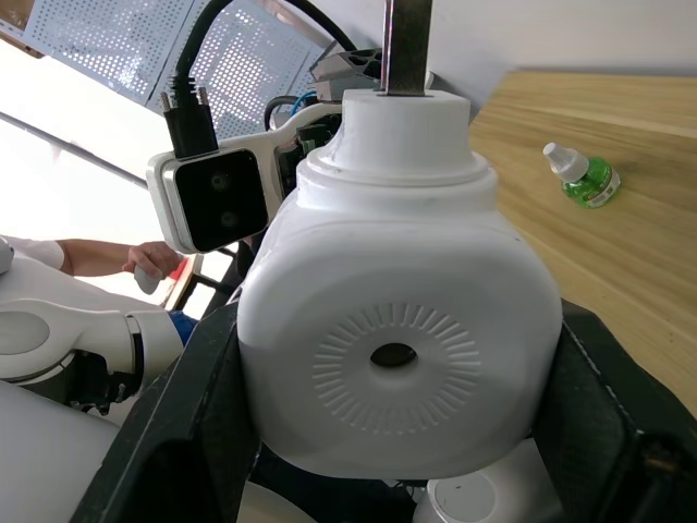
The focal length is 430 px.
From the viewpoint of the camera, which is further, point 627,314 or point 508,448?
point 627,314

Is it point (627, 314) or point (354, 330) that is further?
point (627, 314)

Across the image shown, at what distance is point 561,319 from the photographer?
73mm

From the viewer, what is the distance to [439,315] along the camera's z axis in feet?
0.227

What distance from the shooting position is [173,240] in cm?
19.0

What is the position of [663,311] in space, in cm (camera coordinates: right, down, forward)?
(23.4, 3.7, 31.3)

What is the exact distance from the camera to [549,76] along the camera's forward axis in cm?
53.1

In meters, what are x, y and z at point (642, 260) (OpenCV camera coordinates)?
(0.237, 0.000, 0.341)

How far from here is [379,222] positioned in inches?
2.62

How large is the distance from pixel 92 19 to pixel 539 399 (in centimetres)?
139.9

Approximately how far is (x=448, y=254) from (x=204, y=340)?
4.4cm

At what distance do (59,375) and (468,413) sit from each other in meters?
0.289

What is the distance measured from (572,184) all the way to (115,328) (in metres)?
0.398

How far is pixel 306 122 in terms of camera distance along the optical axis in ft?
0.664

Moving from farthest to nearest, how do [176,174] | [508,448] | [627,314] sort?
[627,314], [176,174], [508,448]

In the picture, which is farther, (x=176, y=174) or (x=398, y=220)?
(x=176, y=174)

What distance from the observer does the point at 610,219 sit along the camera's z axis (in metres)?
0.379

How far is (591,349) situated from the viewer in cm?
6.7

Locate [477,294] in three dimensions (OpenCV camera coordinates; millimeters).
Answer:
(20, 5, 67)

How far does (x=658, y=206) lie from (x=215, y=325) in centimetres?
39.0

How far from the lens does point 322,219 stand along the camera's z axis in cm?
6.9

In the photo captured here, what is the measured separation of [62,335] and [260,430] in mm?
260

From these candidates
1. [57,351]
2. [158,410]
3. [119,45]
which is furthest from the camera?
[119,45]
